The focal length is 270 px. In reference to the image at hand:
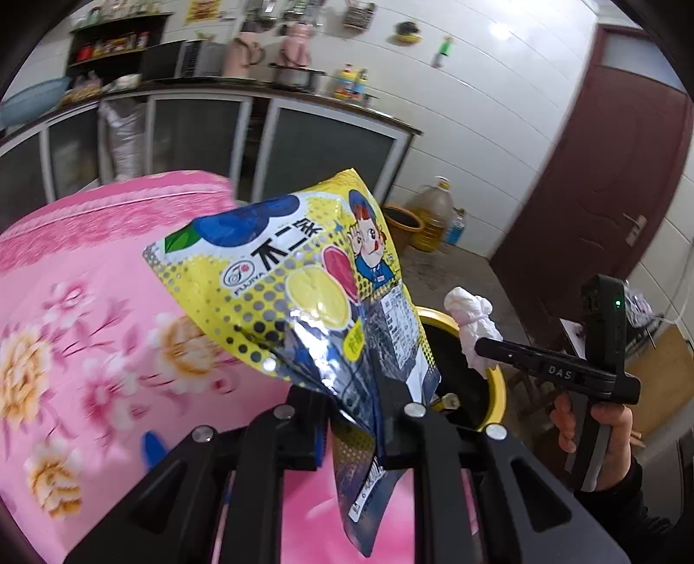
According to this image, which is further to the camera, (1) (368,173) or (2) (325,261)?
(1) (368,173)

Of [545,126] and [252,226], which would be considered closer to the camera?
[252,226]

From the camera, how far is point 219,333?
0.214 feet

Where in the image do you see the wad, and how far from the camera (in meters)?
(473,316), 0.250 meters

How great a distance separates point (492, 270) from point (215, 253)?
90.11 inches

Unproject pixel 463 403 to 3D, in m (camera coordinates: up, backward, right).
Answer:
(-0.220, -0.476, 0.236)

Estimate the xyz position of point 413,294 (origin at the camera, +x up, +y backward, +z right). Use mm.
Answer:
(5, -1372, 346)

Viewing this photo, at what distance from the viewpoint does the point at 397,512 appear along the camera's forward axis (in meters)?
0.177

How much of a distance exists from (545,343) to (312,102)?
181.5cm

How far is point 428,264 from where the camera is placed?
1.660m

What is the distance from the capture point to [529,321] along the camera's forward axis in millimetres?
1490

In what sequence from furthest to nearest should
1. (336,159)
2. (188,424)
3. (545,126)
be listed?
(545,126) > (336,159) > (188,424)

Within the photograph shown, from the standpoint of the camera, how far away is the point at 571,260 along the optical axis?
1200mm

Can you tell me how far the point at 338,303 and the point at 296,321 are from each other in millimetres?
18

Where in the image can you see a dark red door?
[607,182]

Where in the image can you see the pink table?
[86, 269]

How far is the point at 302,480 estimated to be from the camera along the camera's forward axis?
0.186 meters

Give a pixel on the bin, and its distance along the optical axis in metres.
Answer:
[499, 386], 0.401 metres

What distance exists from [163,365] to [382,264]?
0.234m

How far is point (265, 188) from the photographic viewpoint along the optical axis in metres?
1.197

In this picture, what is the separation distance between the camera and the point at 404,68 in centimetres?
116.3
